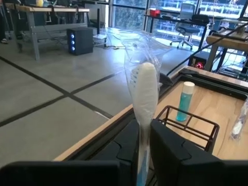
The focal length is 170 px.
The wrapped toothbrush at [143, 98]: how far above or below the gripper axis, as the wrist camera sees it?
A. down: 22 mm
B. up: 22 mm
B. up: 22 mm
